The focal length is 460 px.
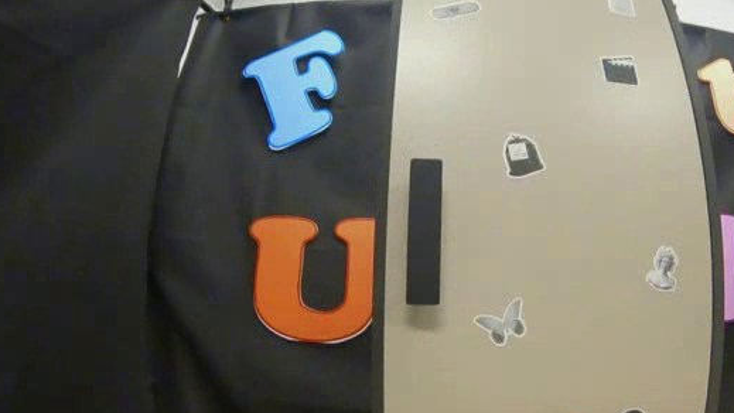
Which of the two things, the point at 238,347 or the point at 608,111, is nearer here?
the point at 608,111

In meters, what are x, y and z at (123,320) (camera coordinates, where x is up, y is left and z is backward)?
(-0.261, 0.534, -0.846)

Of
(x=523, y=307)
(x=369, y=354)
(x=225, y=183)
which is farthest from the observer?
(x=225, y=183)

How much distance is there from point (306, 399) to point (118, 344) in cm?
42.6

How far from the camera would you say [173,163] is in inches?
39.67

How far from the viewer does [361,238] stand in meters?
0.924

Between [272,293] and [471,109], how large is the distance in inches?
25.56

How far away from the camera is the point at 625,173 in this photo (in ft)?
1.345

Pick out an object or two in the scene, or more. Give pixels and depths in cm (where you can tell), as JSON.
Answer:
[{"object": "tall beige cabinet", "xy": [543, 280], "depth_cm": 39.0}, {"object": "black handle", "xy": [424, 231]}]

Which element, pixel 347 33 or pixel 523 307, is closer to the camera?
pixel 523 307

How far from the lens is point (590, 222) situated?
1.313 feet

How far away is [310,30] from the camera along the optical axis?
3.808 feet

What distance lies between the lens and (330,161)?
1.015 m

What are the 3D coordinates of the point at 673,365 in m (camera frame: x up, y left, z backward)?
(-0.184, -0.304, -0.354)

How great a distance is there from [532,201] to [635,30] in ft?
1.018

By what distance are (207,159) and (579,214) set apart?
872 mm

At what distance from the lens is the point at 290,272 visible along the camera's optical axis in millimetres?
928

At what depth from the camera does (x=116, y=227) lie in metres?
0.876
